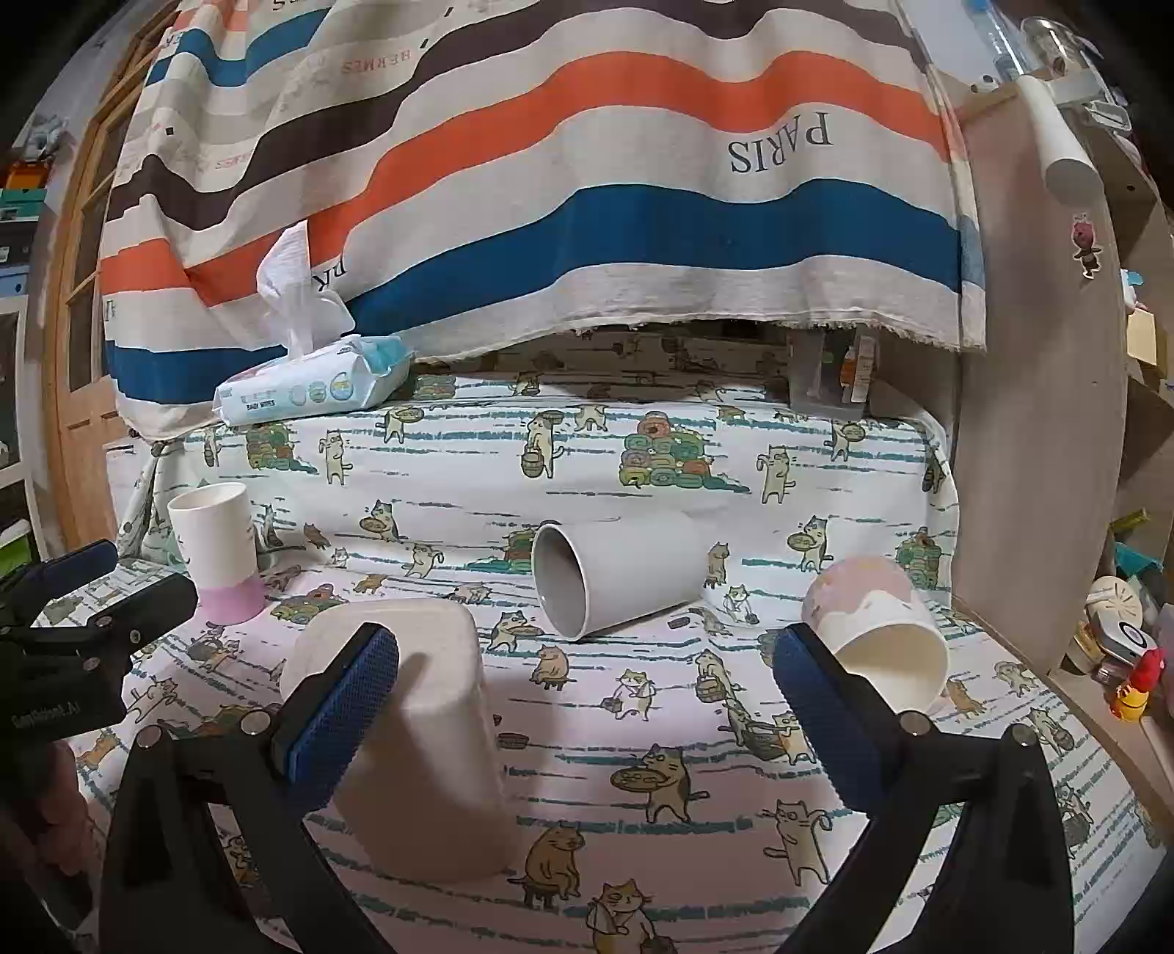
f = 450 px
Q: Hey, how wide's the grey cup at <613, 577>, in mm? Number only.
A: 71
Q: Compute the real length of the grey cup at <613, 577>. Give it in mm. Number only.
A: 131
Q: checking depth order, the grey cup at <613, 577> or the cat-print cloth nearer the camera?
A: cat-print cloth
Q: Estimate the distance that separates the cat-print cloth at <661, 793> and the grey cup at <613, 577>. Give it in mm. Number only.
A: 138
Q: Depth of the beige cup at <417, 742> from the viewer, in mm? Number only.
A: 106
